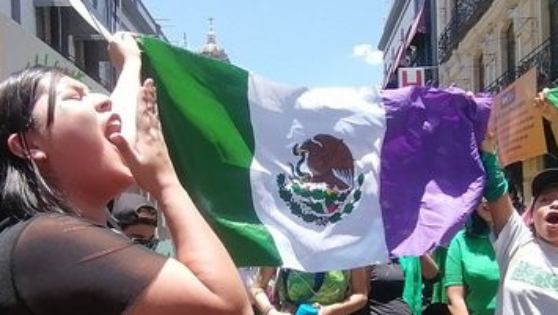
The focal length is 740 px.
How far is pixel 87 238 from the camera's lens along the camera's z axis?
1.36 meters

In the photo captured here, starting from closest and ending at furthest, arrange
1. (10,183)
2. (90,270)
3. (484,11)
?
(90,270), (10,183), (484,11)

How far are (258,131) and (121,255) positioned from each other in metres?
2.03

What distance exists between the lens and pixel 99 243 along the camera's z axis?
4.45 ft

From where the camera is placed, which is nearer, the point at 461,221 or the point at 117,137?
the point at 117,137

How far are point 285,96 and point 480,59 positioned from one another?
22.5m

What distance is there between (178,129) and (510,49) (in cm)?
1984

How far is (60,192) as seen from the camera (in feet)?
5.25

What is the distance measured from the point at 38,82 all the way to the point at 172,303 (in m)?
0.63

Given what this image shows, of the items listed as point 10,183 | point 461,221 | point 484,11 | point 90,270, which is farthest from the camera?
point 484,11

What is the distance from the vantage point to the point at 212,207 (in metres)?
3.07

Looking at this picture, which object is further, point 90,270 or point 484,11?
point 484,11

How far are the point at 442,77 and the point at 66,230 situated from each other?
30.9 meters

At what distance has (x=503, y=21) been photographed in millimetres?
21080

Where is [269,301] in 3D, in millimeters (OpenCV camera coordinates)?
(-50, 771, 3894)

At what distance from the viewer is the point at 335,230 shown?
3352 mm

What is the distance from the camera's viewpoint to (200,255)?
4.58ft

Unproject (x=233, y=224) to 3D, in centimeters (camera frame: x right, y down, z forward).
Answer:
(-19, 28, 307)

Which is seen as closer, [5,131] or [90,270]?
[90,270]

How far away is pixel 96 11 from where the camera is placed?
27248 millimetres

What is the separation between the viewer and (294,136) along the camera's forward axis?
3431 mm

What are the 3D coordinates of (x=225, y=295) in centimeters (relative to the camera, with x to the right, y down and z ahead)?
(-10, 26, 136)

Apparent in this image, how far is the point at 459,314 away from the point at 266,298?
3.33ft
